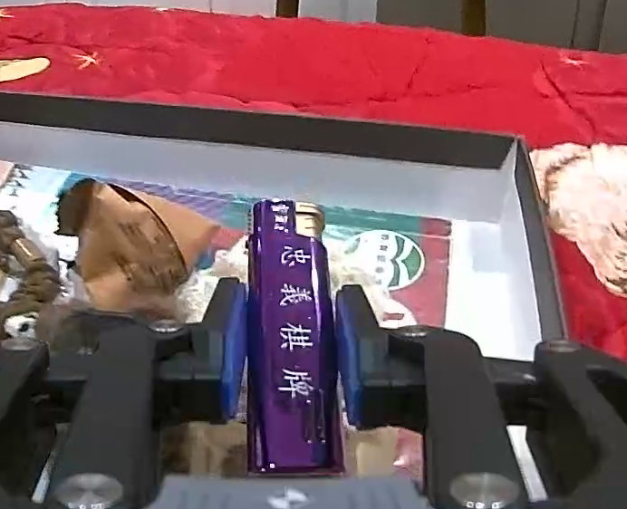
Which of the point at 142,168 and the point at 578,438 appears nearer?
the point at 578,438

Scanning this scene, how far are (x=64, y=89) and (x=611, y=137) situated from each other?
29.9 cm

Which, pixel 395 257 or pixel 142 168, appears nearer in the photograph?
pixel 395 257

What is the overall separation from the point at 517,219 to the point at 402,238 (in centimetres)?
4.3

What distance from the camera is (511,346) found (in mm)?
202

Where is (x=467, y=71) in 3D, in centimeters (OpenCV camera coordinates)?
(9.2, -10.6, 38.1)

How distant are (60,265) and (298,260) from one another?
10.9cm

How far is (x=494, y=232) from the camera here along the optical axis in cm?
24.7

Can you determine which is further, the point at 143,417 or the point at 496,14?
the point at 496,14

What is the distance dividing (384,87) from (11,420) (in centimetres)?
31.7

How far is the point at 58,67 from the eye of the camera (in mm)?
383

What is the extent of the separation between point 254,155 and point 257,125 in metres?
0.012

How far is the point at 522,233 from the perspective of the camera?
22.4cm

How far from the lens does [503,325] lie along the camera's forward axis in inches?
8.32

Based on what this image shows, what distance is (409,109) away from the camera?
1.124 ft

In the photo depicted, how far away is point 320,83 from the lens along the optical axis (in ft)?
1.191

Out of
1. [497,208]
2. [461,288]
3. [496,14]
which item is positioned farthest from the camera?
[496,14]

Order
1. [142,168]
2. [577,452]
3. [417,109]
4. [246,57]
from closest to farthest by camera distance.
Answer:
[577,452] < [142,168] < [417,109] < [246,57]

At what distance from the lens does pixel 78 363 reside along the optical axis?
0.295ft

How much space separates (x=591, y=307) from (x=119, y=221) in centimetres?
16.3

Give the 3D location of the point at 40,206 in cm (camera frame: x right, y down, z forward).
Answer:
(-11.1, -1.7, 25.9)

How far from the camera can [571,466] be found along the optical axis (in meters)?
0.075

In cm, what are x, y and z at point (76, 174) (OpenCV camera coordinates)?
(-10.1, -3.2, 27.5)
